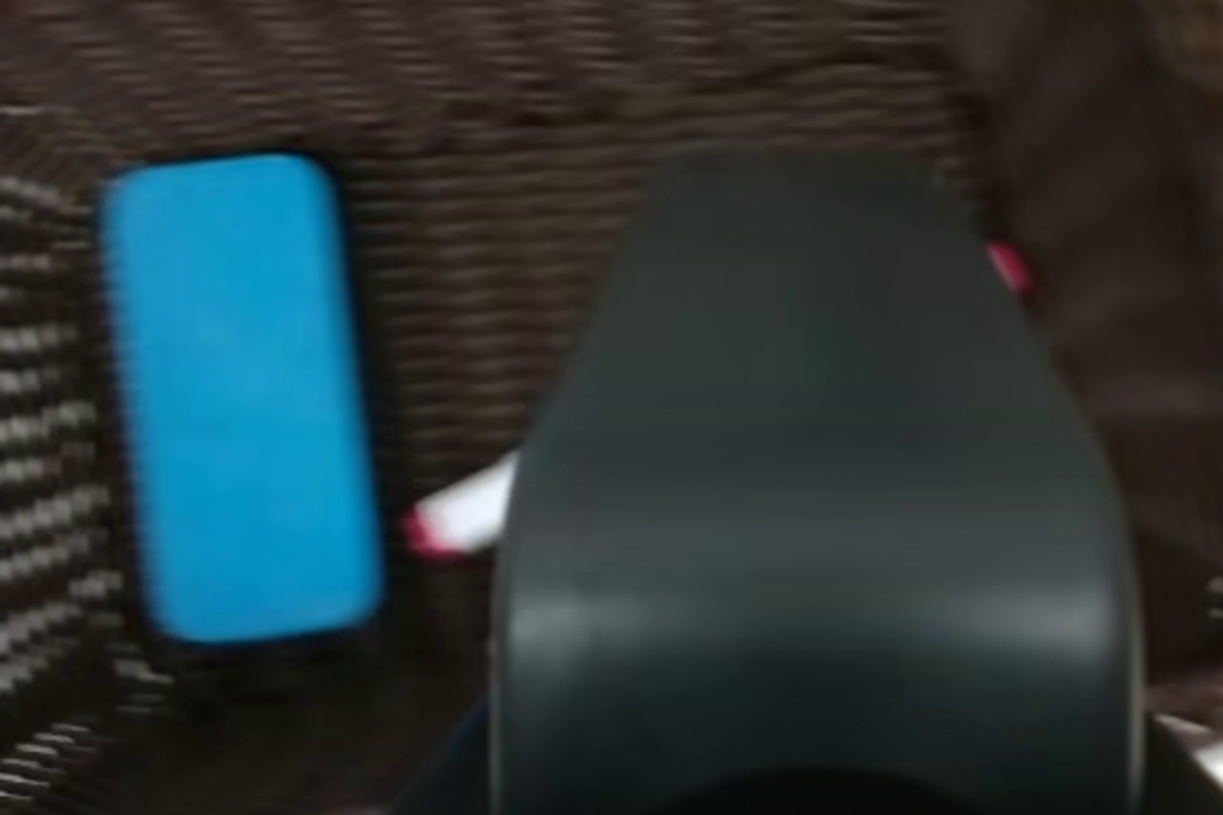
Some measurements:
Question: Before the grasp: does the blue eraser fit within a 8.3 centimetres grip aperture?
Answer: yes

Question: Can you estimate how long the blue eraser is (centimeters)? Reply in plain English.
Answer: My estimate is 11.3 centimetres.

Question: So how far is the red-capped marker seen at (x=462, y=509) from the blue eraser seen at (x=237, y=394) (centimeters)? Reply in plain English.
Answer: About 6.0 centimetres apart.

